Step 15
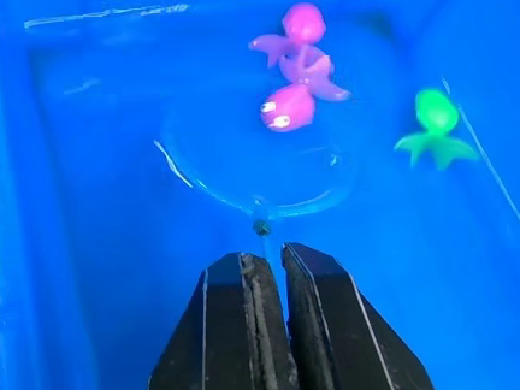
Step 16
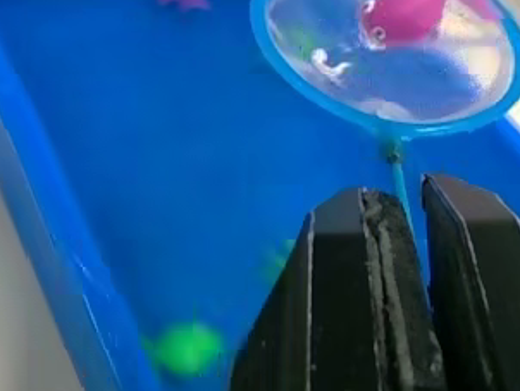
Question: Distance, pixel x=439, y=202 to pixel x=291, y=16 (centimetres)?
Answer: 11.1

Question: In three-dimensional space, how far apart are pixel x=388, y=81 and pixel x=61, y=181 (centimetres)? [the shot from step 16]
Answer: 9.7

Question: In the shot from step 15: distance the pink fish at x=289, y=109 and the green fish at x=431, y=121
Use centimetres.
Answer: 6.1

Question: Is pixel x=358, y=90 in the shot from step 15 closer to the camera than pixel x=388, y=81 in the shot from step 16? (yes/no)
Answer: no

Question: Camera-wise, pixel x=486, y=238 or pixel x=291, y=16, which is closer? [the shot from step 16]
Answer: pixel x=486, y=238

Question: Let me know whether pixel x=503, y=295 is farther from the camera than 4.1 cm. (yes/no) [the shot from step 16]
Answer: yes

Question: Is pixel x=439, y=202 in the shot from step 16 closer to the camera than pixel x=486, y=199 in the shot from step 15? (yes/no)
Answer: yes

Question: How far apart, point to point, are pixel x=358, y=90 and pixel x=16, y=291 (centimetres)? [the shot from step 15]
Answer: 16.0

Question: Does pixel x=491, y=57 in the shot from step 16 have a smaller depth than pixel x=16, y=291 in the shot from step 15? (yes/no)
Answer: no

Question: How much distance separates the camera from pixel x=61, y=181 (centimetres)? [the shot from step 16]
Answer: 20.0

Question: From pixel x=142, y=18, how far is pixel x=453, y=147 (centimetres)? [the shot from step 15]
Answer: 13.4

